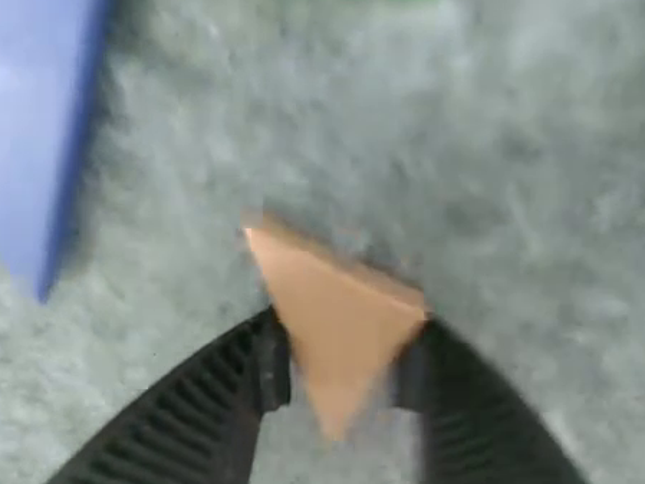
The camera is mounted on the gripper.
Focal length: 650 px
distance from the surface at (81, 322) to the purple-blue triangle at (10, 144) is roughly 37 mm
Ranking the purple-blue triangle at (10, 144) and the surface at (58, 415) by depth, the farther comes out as the surface at (58, 415).
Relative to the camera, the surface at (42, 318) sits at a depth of 125 mm.
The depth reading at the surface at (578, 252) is 118 mm.
